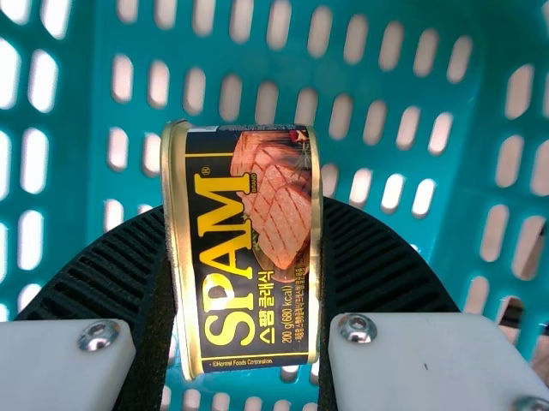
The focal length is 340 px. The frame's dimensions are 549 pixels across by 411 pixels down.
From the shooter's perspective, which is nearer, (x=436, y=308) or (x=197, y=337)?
(x=436, y=308)

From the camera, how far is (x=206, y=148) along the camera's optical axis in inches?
3.89

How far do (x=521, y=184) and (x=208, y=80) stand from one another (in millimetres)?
150

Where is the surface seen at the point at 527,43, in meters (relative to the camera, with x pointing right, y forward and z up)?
(0.109, 0.143, 0.068)

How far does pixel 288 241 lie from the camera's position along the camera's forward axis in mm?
105

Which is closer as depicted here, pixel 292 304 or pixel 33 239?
pixel 292 304

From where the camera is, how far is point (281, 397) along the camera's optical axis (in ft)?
0.654

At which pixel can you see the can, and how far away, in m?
(248, 247), 0.104 m

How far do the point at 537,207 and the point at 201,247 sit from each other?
0.452 feet

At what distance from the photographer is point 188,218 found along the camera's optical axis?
0.100 meters

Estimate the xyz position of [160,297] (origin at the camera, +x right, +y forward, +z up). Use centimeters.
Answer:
(-3.1, 9.2, -2.7)

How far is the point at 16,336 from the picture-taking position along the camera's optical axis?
67 millimetres

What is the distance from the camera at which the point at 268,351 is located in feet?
0.365

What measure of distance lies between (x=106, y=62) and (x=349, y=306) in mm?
152

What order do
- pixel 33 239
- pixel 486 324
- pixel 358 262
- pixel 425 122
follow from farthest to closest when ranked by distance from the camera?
1. pixel 425 122
2. pixel 33 239
3. pixel 358 262
4. pixel 486 324

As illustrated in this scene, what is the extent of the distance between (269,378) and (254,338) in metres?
0.105

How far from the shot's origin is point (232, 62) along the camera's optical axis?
0.518 feet

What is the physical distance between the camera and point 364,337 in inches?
2.58
